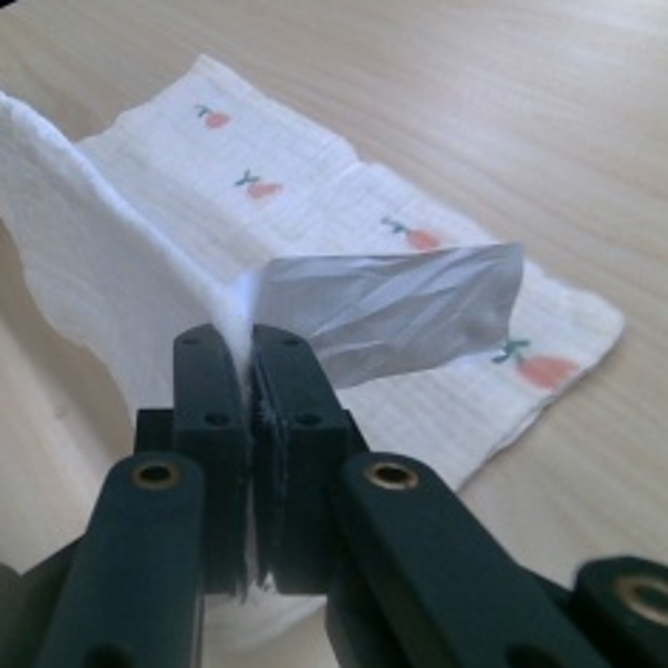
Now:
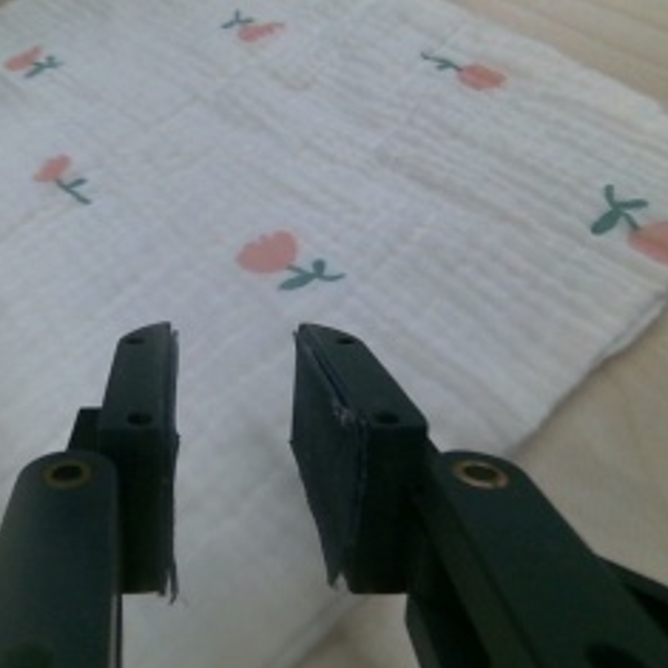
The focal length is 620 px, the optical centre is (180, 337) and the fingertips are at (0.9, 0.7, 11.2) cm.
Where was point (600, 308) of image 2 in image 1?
[494, 416]
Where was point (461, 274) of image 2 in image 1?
[404, 388]
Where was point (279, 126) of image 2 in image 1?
[277, 268]
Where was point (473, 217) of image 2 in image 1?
[413, 347]
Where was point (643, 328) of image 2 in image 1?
[522, 431]
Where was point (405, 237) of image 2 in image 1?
[365, 359]
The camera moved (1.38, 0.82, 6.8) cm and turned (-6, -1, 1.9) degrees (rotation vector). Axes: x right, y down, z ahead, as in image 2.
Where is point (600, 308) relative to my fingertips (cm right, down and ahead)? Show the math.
Match in image 1: (494, 416)
Lens distortion: small
Without the rotation = (494, 416) rotated by (6, 1, -1.9) degrees = (507, 340)
Disparity in x = 507 - 600 = -93 px
Pixels from centre = 507 - 180 = 327 px
Depth = (focal length * move right - pixels from centre * move ahead) / disparity = (620 * 1.38 - 327 * 6.8) / (-93) = (855.6 - 2223.6) / (-93) = -1368 / (-93) = 14.7 cm
Right of the camera = (x - centre x) * depth / focal length = (600 - 180) * 14.7 / 620 = 10.0 cm
Down from the camera = (y - centre y) * depth / focal length = (308 - 337) * 14.7 / 620 = -0.7 cm
From the fingertips = (right, down, depth) - fingertips = (10.0, -0.7, 14.7) - (0.9, 0.7, 11.2) = (9.1, -1.4, 3.5) cm
Would the fingertips close on that exact spot? no
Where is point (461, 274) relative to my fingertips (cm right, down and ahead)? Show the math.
Match in image 1: (404, 388)
Lens distortion: small
Without the rotation = (404, 388) rotated by (6, 1, -1.9) degrees = (416, 315)
Disparity in x = 416 - 461 = -45 px
Pixels from centre = 416 - 180 = 236 px
Depth = (focal length * move right - pixels from centre * move ahead) / disparity = (620 * 1.38 - 236 * 6.8) / (-45) = (855.6 - 1604.8) / (-45) = -749.2 / (-45) = 16.6 cm
Right of the camera = (x - centre x) * depth / focal length = (461 - 180) * 16.6 / 620 = 7.5 cm
Down from the camera = (y - centre y) * depth / focal length = (274 - 337) * 16.6 / 620 = -1.7 cm
From the fingertips = (right, down, depth) - fingertips = (7.5, -1.7, 16.6) - (0.9, 0.7, 11.2) = (6.6, -2.4, 5.4) cm
Would the fingertips close on that exact spot? no
